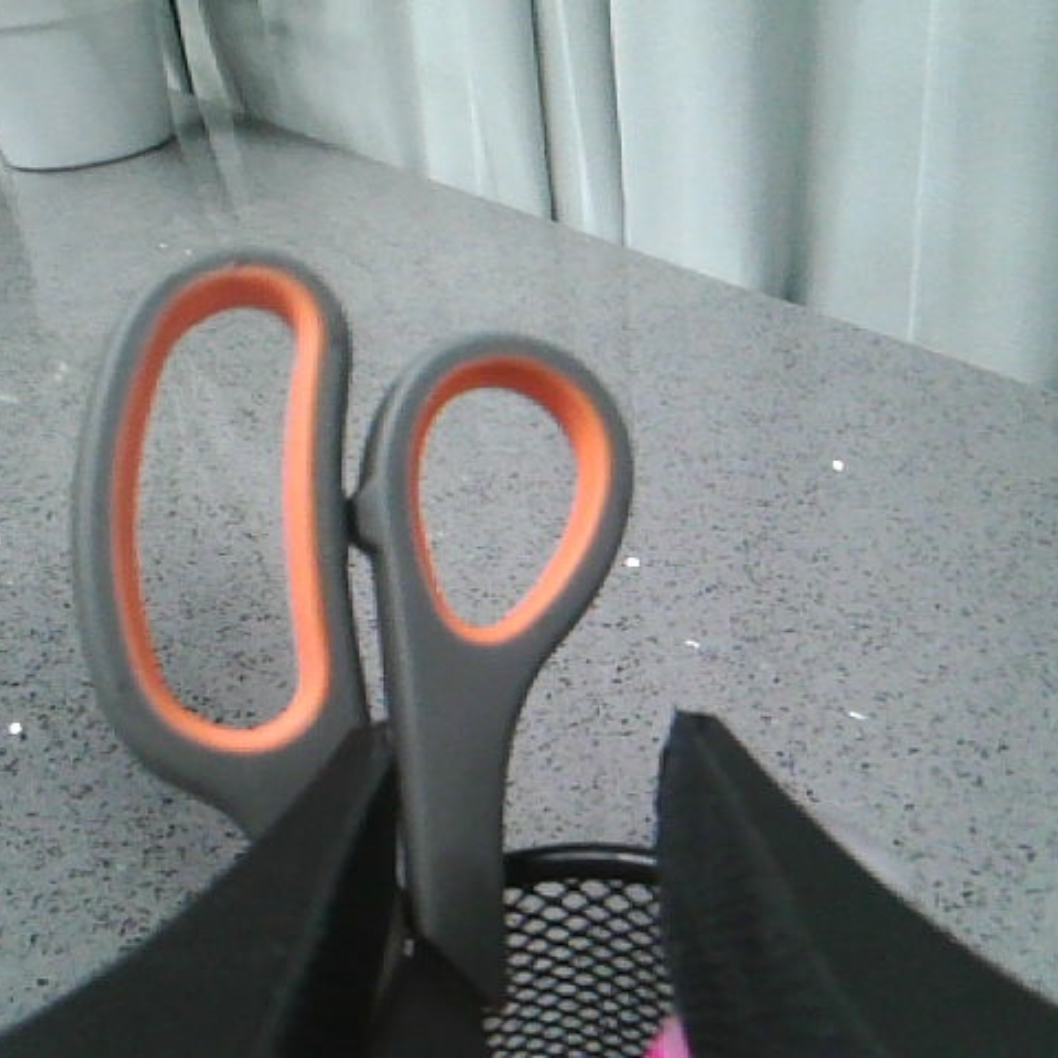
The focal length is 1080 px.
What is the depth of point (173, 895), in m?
0.268
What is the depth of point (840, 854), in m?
0.085
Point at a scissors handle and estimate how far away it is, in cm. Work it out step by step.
Pixel: (247, 770)
Edge pixels: (201, 263), (227, 813)
Span in the image = sqrt((227 - 201)^2 + (813 - 263)^2) = 551 px
True span: about 6.1 cm
Distance = focal length * true span / span in the image = 1080 * 6.1 / 551 = 12.0 cm
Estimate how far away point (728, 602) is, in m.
0.347
